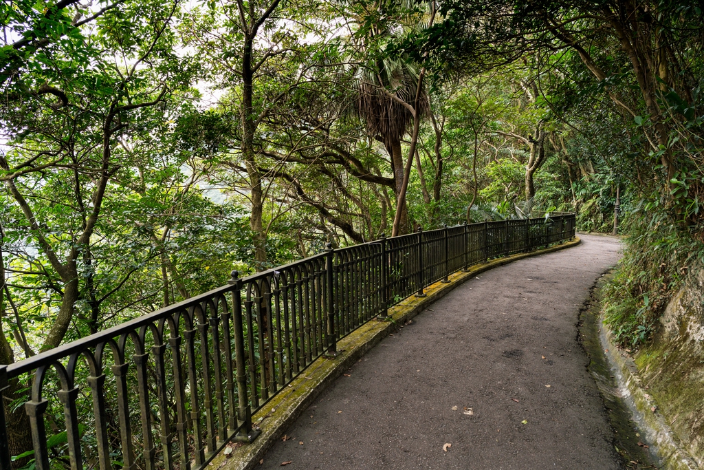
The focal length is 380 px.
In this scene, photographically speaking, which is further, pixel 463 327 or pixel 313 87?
pixel 313 87

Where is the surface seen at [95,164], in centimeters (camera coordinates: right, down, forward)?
(-424, -117, 622)

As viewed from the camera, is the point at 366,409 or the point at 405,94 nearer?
the point at 366,409

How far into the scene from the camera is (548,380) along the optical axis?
13.1ft

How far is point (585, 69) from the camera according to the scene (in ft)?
19.7

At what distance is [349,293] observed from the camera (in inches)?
185

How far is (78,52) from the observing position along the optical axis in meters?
4.82

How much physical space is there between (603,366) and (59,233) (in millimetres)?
8712

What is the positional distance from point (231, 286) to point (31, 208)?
6859 millimetres

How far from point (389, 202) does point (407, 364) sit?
8927mm

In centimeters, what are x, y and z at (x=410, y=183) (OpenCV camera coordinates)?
(227, -202, 1473)

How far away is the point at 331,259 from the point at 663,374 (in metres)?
3.29

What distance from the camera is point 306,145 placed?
863 centimetres

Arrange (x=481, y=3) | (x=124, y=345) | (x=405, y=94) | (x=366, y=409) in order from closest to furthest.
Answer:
(x=124, y=345) → (x=366, y=409) → (x=481, y=3) → (x=405, y=94)

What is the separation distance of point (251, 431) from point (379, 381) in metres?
1.51

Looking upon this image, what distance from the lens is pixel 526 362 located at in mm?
4418

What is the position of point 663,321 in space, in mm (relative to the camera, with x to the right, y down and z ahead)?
(3365, 930, 4078)

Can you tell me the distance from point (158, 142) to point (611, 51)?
25.4 feet

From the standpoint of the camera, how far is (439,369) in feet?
14.0

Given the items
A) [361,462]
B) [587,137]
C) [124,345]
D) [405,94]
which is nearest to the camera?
[124,345]

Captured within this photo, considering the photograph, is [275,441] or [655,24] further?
[655,24]

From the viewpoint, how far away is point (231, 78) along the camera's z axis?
8.16 m

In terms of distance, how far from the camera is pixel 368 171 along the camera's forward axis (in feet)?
36.2
